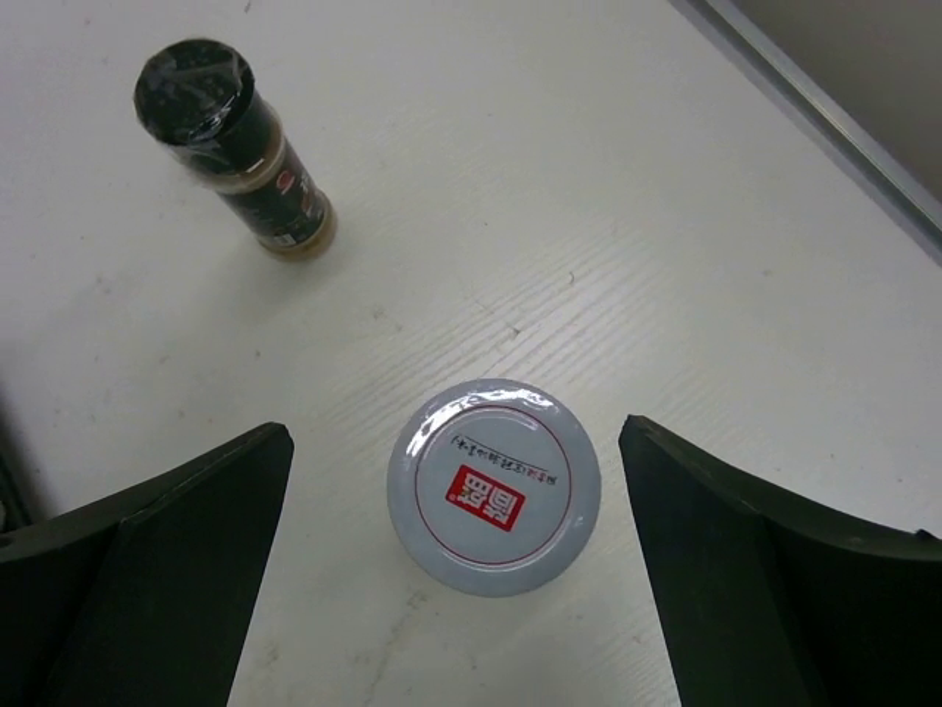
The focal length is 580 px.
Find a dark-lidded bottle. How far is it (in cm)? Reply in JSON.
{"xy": [237, 148], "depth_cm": 20.1}
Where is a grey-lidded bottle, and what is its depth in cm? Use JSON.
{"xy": [493, 488], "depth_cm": 17.0}
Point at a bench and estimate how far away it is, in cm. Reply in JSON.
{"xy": [589, 221], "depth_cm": 28.4}
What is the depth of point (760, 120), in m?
0.292
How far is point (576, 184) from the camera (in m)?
0.289
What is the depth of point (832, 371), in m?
0.258
